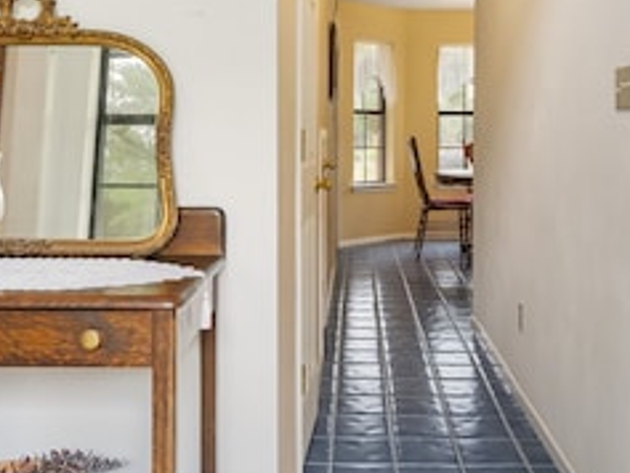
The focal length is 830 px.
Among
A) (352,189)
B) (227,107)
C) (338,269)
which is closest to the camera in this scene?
(227,107)

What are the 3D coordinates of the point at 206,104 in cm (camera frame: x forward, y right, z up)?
(189, -25, 30)

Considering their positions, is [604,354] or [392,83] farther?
[392,83]

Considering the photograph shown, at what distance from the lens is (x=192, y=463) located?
2037mm

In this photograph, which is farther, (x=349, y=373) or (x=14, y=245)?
(x=349, y=373)

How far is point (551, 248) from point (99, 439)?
172cm

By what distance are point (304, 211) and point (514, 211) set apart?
1.27 m

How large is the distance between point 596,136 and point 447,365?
2009 millimetres

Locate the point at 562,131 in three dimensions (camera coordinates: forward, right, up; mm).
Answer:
(2793, 845, 362)

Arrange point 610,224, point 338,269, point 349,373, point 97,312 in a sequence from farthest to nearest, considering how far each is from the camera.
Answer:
point 338,269, point 349,373, point 610,224, point 97,312

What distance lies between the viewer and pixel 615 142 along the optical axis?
221 centimetres

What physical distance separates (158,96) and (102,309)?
64 centimetres

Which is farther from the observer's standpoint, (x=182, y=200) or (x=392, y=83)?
(x=392, y=83)

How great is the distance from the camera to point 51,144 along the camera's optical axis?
6.25ft

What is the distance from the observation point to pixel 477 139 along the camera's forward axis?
15.9 ft

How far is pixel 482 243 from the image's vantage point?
187 inches

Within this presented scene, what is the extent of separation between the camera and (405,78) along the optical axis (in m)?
8.90

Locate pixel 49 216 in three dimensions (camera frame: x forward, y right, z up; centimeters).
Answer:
(191, -60, 5)

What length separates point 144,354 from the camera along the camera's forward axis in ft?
4.65

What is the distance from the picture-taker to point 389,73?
8.73 meters

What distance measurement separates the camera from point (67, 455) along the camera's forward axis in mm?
1912

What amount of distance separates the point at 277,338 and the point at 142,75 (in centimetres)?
68

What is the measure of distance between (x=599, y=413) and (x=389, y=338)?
229 cm
